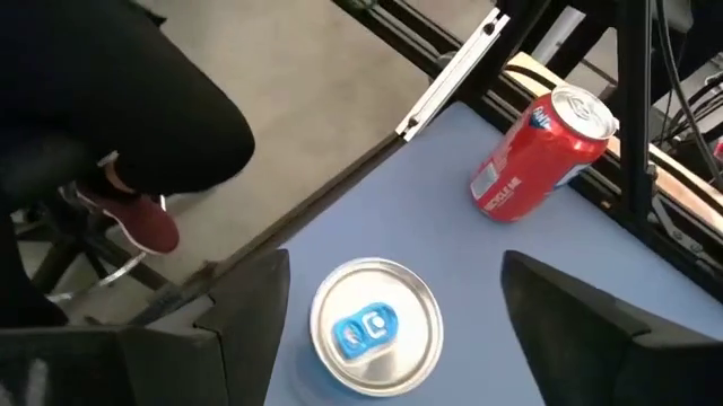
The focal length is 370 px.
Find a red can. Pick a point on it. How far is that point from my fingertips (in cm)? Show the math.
Where the fingertips would meet: pixel (400, 267), depth ≈ 10.9 cm
Red can: pixel (556, 140), depth ≈ 26.6 cm
Ahead = object depth − fingertip depth = 26.6 − 10.9 = 15.7 cm
Right of the fingertips ≈ 13.0 cm
Down from the fingertips ≈ -6.6 cm
Distance = √(ahead² + right² + down²) = √(15.7² + 13.0² + (-6.6)²) = 21.4 cm
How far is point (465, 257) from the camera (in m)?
0.325
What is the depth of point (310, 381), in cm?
24.4
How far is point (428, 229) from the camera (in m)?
0.331
